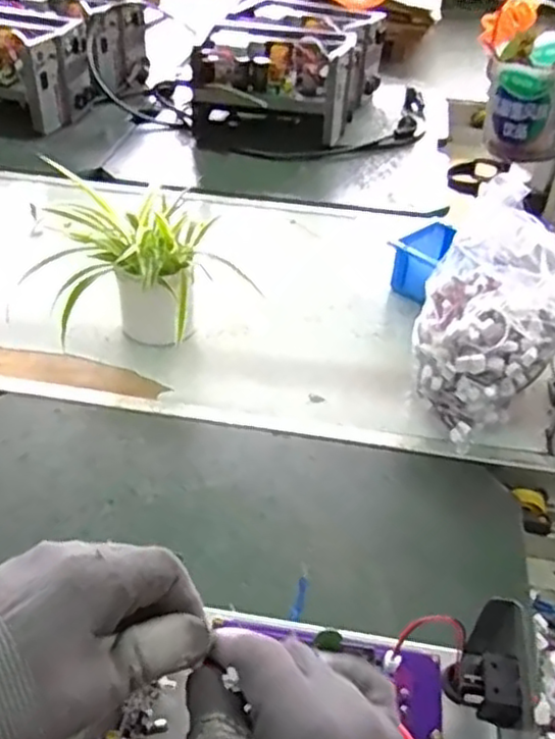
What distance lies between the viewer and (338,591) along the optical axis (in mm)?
595

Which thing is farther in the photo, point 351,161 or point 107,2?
point 107,2

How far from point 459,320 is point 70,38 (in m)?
1.02

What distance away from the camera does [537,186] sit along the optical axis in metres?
1.06

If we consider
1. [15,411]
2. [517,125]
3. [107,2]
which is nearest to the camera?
[517,125]

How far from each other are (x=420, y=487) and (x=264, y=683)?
1.550 ft

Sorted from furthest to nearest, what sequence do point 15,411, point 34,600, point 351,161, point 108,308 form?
point 351,161 → point 108,308 → point 15,411 → point 34,600

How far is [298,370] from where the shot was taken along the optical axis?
846 millimetres

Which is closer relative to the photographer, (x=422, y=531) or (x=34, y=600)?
(x=34, y=600)

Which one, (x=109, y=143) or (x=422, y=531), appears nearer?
(x=422, y=531)

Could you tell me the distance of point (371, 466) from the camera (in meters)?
0.74

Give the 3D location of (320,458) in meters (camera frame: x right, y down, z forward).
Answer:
(0.045, 0.093, 0.738)

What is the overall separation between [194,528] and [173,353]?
0.28 m

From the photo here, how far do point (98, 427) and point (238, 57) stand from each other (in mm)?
844

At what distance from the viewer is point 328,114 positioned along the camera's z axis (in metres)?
1.32

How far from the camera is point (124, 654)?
0.925 feet

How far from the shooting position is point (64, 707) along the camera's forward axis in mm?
263

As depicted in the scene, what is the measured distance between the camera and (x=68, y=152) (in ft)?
4.51

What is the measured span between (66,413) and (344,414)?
304 mm

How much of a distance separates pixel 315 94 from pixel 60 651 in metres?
1.29

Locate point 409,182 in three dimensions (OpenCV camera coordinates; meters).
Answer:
(0.229, -0.321, 1.280)

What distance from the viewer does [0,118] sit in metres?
1.44

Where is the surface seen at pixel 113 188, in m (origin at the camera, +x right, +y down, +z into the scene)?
(-0.276, -0.303, 1.227)
